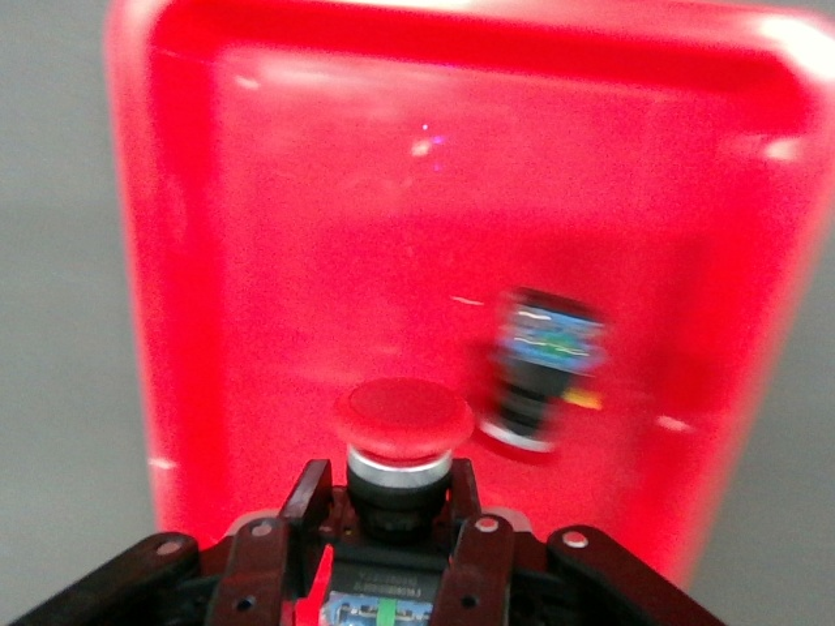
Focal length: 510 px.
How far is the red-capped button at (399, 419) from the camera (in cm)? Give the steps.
Actual size ≈ 3.8 cm
Edge pixels: (337, 419), (472, 419)
Apparent size = 472 - 337 = 135 px
Distance = focal length * actual size / apparent size = 510 * 3.8 / 135 = 14.4 cm
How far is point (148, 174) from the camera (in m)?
0.201
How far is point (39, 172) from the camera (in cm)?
22.1
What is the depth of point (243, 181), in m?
0.220
